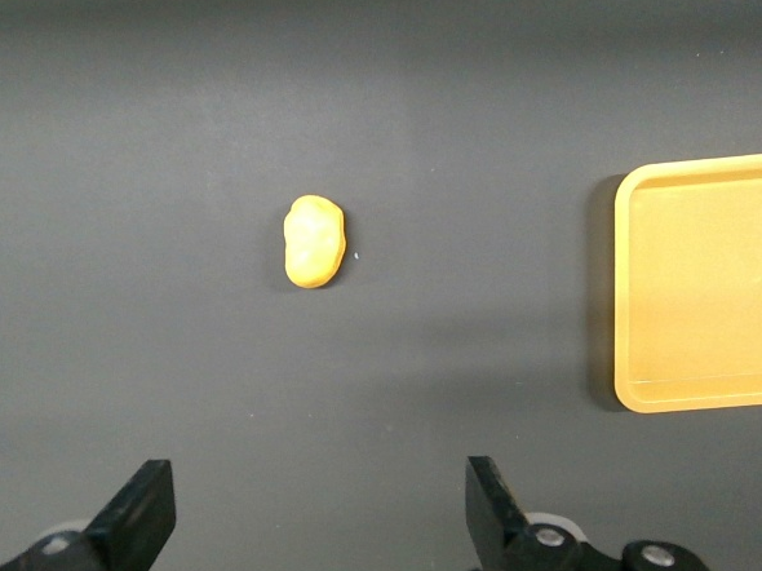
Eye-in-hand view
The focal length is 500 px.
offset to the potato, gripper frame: 2.8 centimeters left, 9.1 centimeters up, 33.3 centimeters forward
